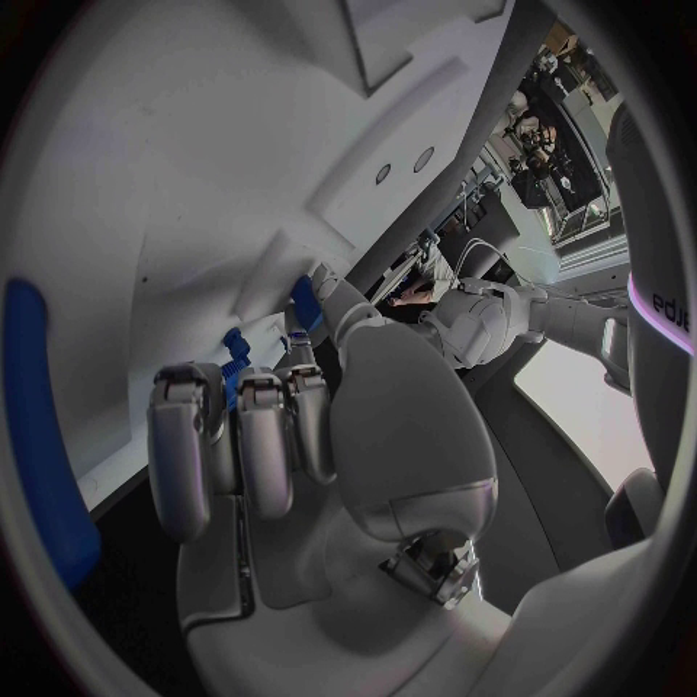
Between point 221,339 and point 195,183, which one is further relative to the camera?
point 221,339

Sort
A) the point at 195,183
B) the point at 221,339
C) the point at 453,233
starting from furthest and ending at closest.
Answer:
the point at 453,233, the point at 221,339, the point at 195,183

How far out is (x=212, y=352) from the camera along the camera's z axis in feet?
0.38

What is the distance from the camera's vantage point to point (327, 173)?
0.257 feet

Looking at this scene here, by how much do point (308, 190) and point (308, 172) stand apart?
0.01 m

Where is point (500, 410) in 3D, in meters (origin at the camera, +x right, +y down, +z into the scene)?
(1.862, 0.588, 1.827)

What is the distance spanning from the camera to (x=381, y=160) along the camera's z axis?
3.39 inches

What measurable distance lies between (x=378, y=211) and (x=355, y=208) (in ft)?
0.15

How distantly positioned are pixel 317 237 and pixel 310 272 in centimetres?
2.3

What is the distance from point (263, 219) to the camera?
0.07 metres

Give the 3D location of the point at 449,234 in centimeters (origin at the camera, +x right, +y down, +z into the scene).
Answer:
(78.4, -67.4, 122.4)

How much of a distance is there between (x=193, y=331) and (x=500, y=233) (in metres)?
1.64

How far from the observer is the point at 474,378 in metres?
2.61

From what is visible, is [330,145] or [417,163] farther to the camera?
[417,163]

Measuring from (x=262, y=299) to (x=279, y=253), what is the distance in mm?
28

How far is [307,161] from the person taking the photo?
6.4 cm

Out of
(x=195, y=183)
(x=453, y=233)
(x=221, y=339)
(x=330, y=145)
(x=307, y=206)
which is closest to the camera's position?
(x=195, y=183)

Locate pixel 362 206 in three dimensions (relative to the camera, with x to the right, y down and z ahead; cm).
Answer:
(1.3, -7.6, 11.8)

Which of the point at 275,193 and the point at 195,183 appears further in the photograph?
the point at 275,193

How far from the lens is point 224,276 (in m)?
0.08

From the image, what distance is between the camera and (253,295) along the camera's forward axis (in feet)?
0.33

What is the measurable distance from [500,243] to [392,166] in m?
1.51

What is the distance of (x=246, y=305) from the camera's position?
10.3 cm
